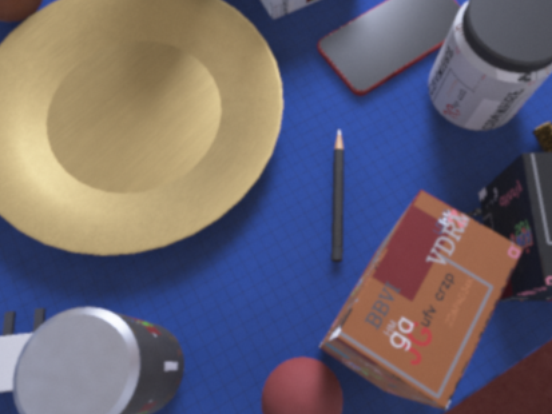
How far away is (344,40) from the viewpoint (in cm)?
46.3

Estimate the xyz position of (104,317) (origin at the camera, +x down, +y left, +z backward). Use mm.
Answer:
(60, 93, -283)

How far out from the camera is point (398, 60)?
454mm

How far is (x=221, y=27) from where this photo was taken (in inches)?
18.22

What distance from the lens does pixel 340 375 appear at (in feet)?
1.254

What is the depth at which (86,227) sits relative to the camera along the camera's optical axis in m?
0.409

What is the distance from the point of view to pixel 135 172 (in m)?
0.435

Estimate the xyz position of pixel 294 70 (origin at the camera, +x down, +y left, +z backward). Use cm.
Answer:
(-13.1, -1.9, -46.5)

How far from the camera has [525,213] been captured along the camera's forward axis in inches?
13.10

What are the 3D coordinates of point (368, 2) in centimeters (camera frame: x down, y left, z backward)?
(-20.9, -9.5, -48.6)

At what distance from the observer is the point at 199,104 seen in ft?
1.484

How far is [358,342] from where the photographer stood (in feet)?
0.760
